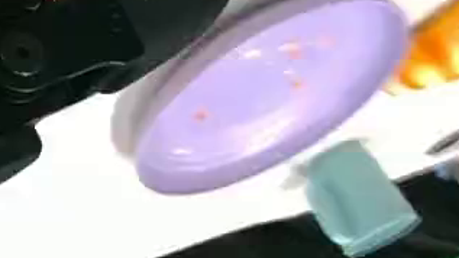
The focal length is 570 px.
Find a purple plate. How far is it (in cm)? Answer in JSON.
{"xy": [270, 90], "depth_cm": 39.7}
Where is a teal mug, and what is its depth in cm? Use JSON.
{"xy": [354, 200], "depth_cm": 55.0}
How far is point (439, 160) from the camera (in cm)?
78.9
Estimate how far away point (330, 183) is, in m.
0.563
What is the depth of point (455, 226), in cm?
106.7
